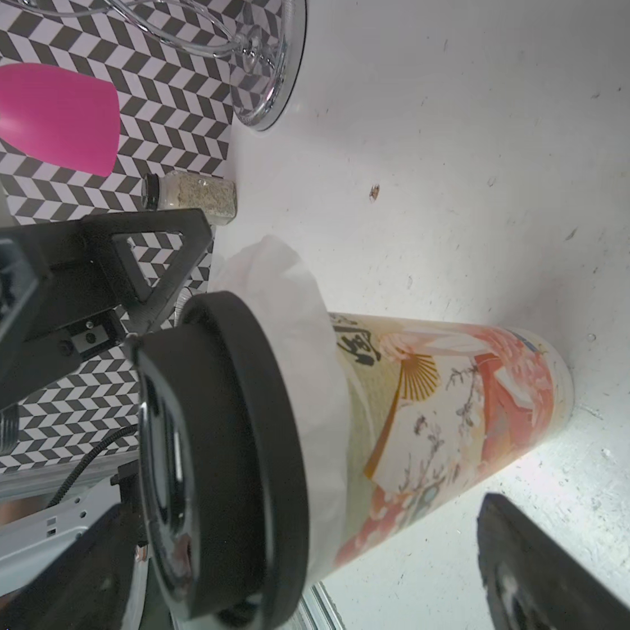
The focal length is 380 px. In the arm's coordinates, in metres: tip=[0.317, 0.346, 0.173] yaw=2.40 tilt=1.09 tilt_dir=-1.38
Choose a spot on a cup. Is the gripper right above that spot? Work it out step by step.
Cup: pixel (445, 411)
Where the gripper would land: (530, 440)
Gap right in the image ≈ 0.014 m, ignoring height (the point only appears left of the landing spot because of the viewpoint)
Gap up in the image ≈ 0.021 m
Image right, in the arm's axes = (cos(yaw), sin(yaw)) = (cos(2.40), sin(2.40)) = (-0.737, 0.675)
Image up, in the arm's axes = (-sin(yaw), cos(yaw)) = (-0.675, -0.737)
Move = gap right * image right + gap up * image up = 0.014 * (-0.737, 0.675) + 0.021 * (-0.675, -0.737) = (-0.024, -0.006) m
Goal = tip + move = (0.317, 0.346) + (-0.024, -0.006) = (0.293, 0.340) m
Distance to move = sqrt((-0.024)^2 + (-0.006)^2) = 0.025 m
Lined up (within 0.02 m)? 0.025 >= 0.02, so no
